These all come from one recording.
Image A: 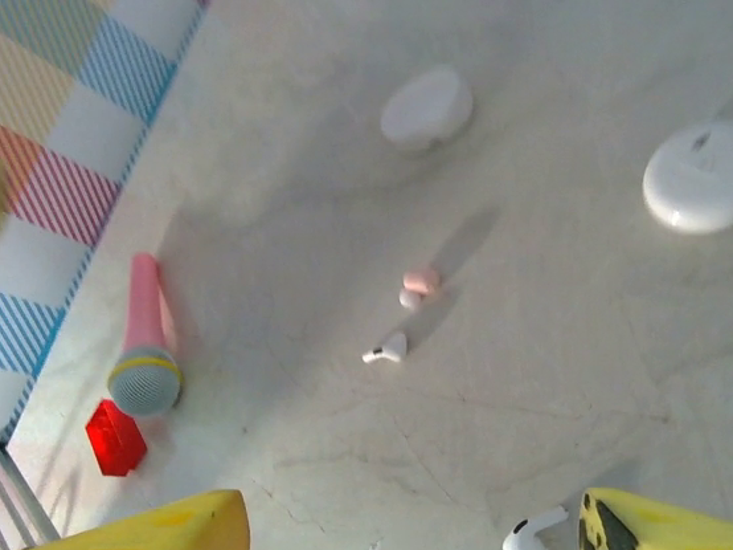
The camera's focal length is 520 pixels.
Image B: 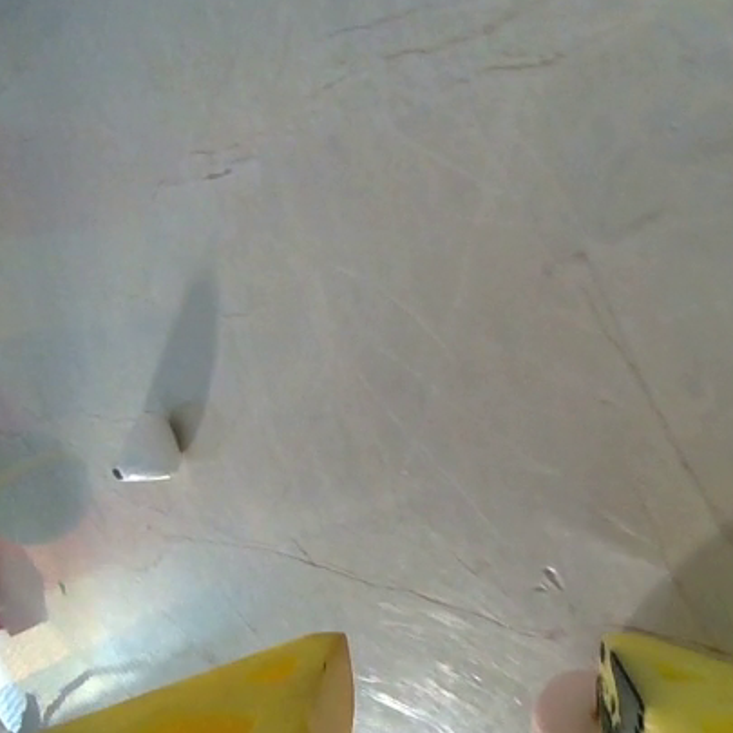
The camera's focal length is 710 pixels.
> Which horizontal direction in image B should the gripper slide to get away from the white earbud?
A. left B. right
B
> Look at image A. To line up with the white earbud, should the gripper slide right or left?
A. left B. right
B
